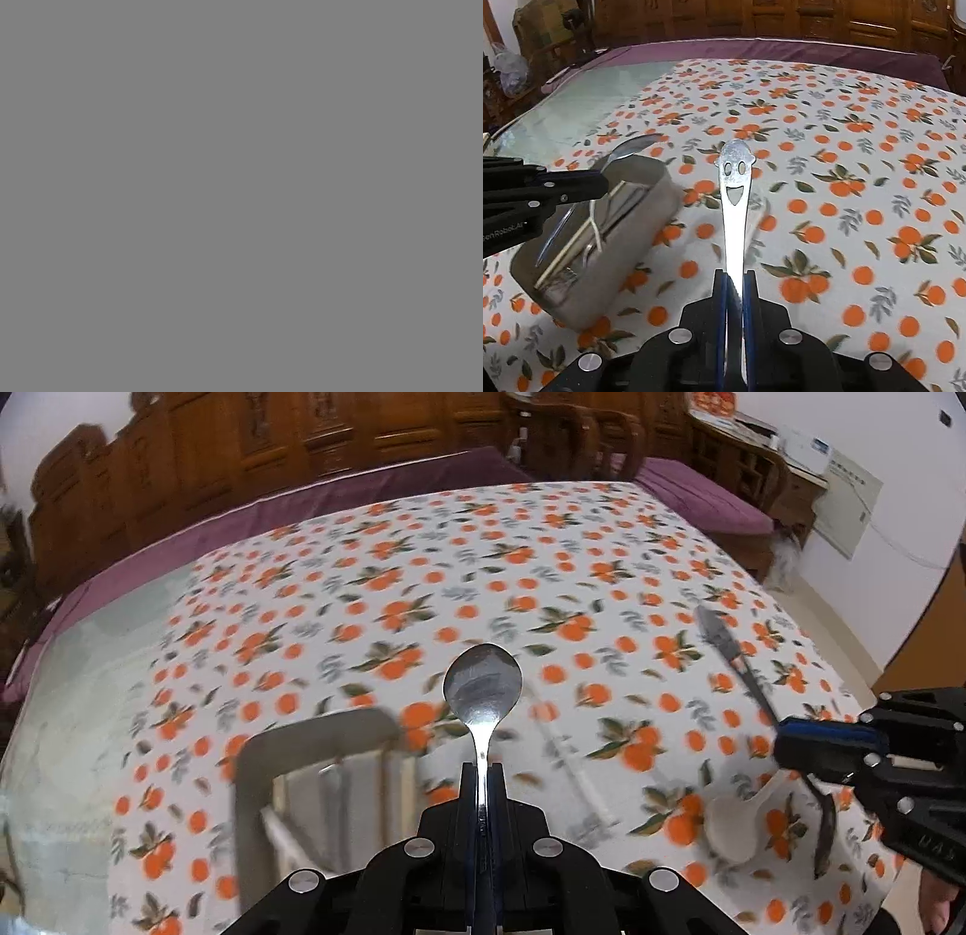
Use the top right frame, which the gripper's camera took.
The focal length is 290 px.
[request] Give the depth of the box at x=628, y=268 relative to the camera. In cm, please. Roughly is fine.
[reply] 29 centimeters
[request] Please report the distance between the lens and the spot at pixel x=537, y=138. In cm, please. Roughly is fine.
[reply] 63 centimeters
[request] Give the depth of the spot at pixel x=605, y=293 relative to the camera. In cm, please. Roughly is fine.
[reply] 26 centimeters
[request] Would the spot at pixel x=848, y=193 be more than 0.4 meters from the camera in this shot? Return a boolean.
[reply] False
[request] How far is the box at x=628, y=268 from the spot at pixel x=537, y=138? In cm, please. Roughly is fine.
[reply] 57 centimeters
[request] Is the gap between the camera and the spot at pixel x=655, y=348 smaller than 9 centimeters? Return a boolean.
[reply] True
